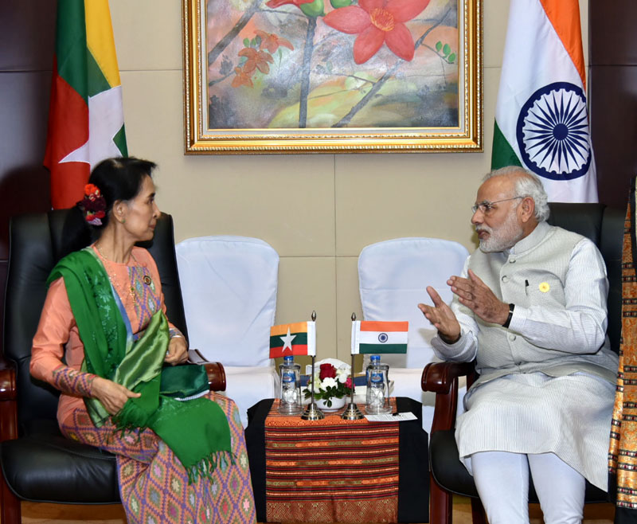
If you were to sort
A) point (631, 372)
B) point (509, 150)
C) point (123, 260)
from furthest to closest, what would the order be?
point (509, 150), point (123, 260), point (631, 372)

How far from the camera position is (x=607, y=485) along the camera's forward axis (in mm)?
2199

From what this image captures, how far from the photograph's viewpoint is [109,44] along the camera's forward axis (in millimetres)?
3887

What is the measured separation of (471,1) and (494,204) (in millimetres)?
1637

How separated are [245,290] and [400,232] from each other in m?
0.87

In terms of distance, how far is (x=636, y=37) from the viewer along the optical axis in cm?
396

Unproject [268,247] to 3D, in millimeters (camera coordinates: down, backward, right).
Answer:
(-76, -4031, -258)

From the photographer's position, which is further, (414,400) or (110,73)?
(110,73)

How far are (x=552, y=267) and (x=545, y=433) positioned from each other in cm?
64

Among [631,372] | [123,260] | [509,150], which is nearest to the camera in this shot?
[631,372]

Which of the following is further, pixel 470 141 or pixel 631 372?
pixel 470 141

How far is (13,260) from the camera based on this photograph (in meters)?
2.84

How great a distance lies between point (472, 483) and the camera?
2338 millimetres

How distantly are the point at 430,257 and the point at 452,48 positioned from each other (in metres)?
1.08

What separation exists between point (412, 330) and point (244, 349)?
33.4 inches

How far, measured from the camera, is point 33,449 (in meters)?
2.37

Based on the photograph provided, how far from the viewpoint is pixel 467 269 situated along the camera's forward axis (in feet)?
9.45

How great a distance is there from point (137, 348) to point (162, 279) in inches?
22.3

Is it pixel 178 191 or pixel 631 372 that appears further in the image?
pixel 178 191

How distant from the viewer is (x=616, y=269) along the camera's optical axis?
2859 mm

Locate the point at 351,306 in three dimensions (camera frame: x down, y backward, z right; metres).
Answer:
(0.24, -4.19, 0.18)

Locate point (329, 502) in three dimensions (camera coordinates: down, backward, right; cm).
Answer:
(86, -278, 4)

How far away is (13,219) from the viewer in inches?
114
